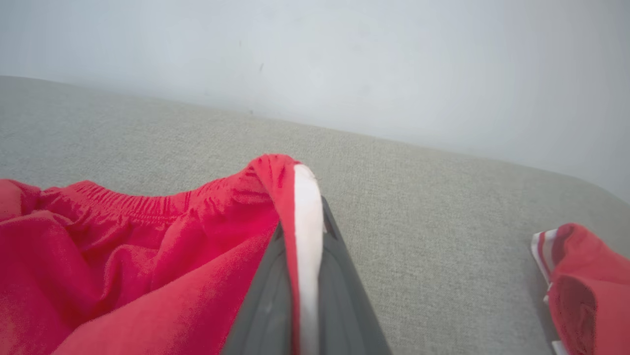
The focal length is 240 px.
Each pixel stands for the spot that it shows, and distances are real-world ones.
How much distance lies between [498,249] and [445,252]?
4.8 centimetres

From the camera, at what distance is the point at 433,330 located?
0.12 meters

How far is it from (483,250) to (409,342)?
93mm

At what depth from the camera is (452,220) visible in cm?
18.0

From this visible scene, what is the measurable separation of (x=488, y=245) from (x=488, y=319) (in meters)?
0.06

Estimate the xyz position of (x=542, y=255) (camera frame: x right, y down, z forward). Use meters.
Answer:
(0.168, 0.057, 0.169)

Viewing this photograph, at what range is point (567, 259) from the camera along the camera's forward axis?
0.14 m

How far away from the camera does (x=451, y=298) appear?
139mm

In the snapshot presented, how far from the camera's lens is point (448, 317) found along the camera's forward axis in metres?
0.13

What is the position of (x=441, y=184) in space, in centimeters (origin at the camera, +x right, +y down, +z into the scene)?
(11.0, 0.7, 20.6)

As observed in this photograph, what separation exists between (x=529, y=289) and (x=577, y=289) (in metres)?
0.03

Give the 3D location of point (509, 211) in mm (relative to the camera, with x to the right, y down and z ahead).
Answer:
(169, 29, 203)

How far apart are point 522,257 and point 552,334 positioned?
51 millimetres

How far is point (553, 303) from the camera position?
0.454 feet

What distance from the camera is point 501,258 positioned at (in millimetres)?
166

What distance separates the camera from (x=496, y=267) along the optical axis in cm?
16.0

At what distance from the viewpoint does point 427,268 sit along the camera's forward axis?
0.15 metres

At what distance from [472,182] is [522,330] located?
122 mm
